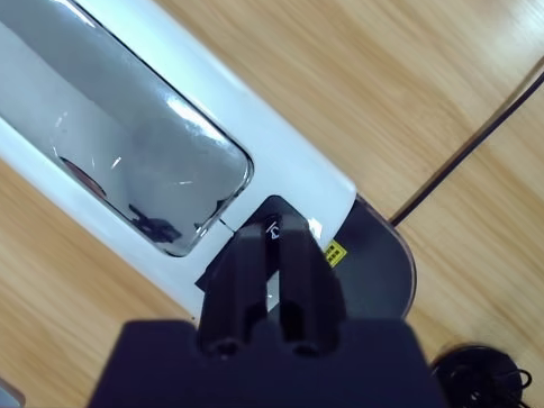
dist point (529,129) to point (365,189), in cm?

~18 cm

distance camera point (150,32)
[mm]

~133 mm

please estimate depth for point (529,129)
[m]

~0.35 m

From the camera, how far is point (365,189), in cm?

~35 cm

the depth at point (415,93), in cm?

~35 cm

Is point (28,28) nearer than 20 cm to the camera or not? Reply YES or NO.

YES

